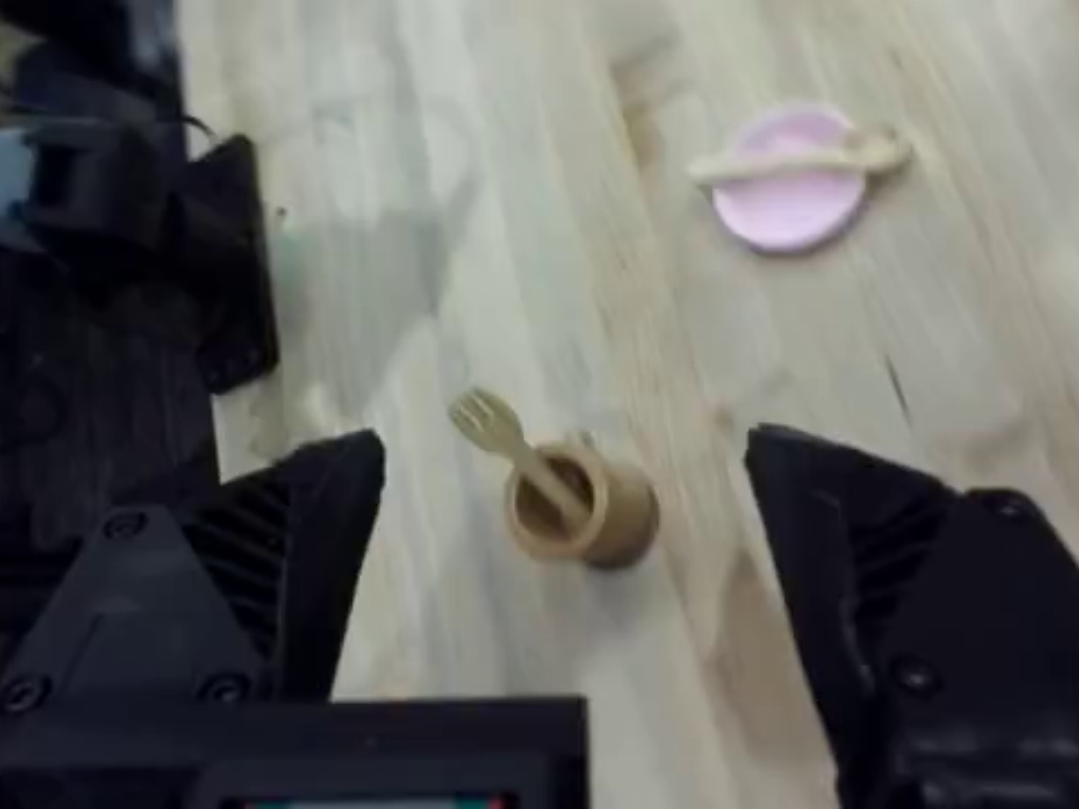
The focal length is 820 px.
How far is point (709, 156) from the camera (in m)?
0.461
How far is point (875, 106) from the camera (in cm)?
42.3
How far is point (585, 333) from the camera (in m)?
0.476
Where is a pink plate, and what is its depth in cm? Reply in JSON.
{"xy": [792, 210], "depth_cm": 42.8}
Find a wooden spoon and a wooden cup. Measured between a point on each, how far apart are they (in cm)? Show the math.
Wooden spoon: pixel (873, 153), depth ≈ 40.5 cm
Wooden cup: pixel (608, 542), depth ≈ 40.2 cm
Gap across the image ≈ 23.2 cm
Depth gap = 40.5 - 40.2 = 0.3 cm
Straight-line distance = √(gap across the image² + depth gap²) = √(23.2² + 0.3²) = 23.2 cm
